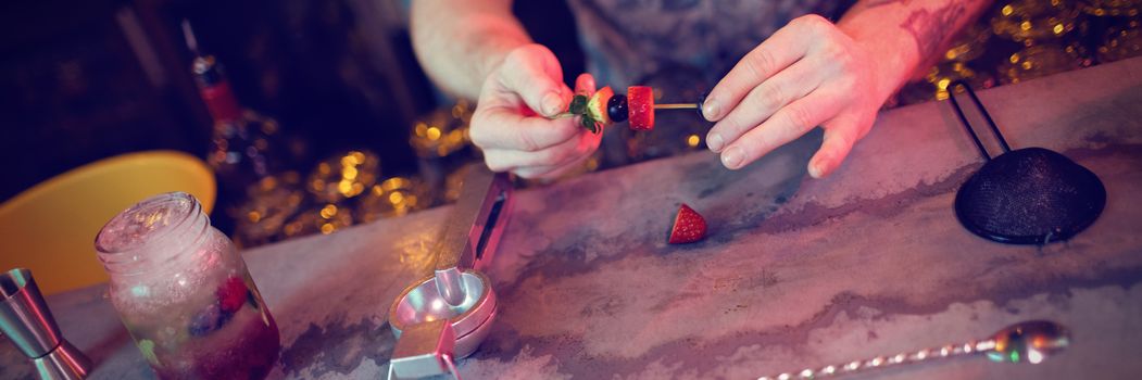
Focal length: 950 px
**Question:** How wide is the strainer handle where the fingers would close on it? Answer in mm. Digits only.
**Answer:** 20

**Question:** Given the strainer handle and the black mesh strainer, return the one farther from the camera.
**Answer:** strainer handle

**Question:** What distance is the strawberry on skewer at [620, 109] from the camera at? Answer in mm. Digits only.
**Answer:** 643

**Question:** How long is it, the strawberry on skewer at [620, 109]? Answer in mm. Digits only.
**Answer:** 101

